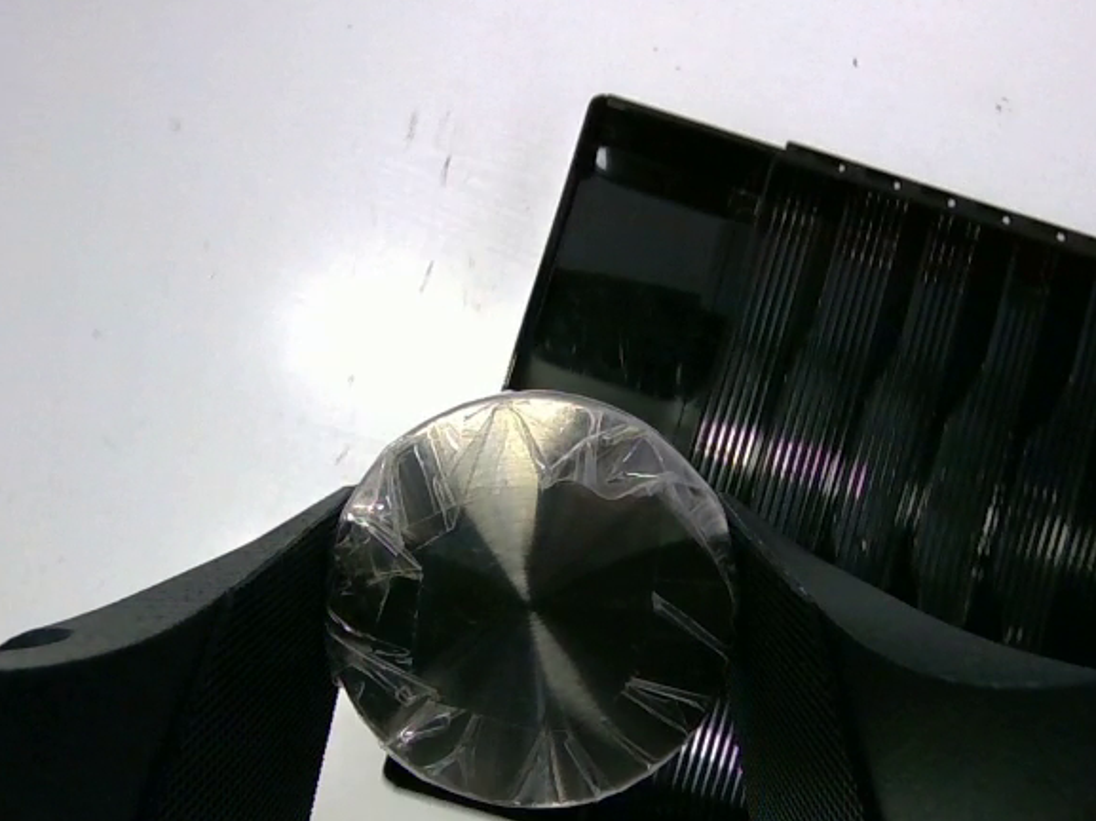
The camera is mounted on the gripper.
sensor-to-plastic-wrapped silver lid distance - 113 millimetres
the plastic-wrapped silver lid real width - 64 millimetres
